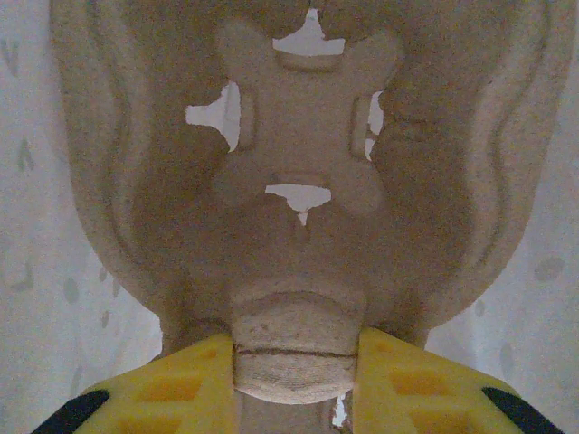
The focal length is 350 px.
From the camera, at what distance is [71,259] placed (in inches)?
9.81

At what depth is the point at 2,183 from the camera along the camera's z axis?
226 millimetres

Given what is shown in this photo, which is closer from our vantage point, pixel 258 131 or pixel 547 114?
pixel 547 114

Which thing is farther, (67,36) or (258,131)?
(258,131)

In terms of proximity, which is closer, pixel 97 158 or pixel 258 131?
pixel 97 158

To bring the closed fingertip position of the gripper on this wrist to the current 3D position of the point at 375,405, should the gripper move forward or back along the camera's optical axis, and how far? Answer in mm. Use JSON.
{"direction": "back", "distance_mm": 34}

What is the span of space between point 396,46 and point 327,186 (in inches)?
1.66

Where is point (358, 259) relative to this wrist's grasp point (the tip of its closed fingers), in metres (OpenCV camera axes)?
(0.017, -0.024, 0.000)

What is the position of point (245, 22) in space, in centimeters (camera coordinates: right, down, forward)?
(-1.2, -5.1, 9.1)

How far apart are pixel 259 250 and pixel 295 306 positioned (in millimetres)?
19

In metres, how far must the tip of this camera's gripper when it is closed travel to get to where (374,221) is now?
0.043

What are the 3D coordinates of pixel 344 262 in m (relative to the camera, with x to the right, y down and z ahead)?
(0.014, 0.012, 0.091)

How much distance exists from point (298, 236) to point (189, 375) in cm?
4.3

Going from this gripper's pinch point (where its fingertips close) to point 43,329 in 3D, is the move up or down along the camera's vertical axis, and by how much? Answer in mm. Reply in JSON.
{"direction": "down", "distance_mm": 50}

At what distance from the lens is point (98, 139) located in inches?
2.86

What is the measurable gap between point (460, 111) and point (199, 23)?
0.064 meters

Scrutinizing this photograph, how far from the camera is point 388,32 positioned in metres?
0.088

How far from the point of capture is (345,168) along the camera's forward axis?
107 millimetres

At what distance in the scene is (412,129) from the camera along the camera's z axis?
9.3 centimetres

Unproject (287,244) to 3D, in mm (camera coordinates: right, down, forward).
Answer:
(-1, 7, 93)

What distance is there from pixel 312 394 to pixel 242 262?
3.6 cm

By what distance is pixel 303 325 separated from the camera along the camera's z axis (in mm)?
82

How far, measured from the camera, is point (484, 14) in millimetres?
70

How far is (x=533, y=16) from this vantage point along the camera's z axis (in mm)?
65
